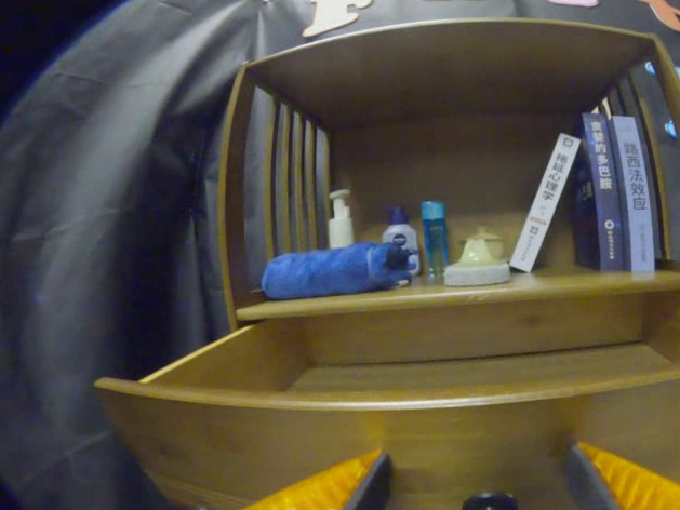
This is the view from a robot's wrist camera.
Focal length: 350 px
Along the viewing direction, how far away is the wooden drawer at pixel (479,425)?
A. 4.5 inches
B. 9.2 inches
A
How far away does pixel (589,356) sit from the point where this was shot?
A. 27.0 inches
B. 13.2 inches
B
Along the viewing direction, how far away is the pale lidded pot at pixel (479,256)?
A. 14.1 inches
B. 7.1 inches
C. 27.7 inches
A
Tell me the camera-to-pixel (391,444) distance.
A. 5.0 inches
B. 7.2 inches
A
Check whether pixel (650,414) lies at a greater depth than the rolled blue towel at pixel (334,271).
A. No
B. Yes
A
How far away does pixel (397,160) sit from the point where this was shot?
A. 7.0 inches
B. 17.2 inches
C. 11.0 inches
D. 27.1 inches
D
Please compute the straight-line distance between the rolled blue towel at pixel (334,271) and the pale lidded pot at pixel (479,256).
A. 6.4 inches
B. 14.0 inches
A
